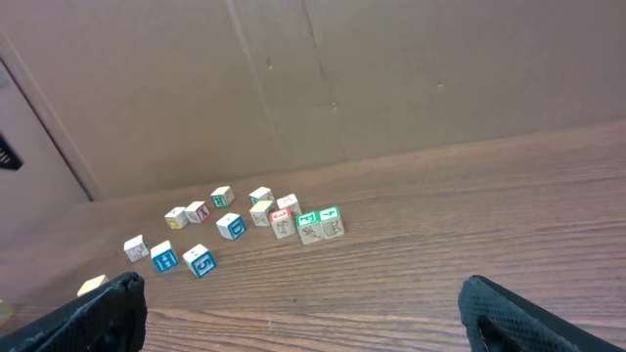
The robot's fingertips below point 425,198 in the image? yes
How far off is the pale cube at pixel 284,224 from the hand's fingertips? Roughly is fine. approx. 373 mm
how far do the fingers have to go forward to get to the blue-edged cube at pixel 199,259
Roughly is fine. approx. 278 mm
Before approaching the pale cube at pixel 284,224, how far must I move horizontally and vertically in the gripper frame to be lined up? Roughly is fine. left 40 mm / down 188 mm
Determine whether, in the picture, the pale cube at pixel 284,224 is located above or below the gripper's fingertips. above
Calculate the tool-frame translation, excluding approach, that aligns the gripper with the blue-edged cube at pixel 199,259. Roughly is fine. left 157 mm / down 219 mm
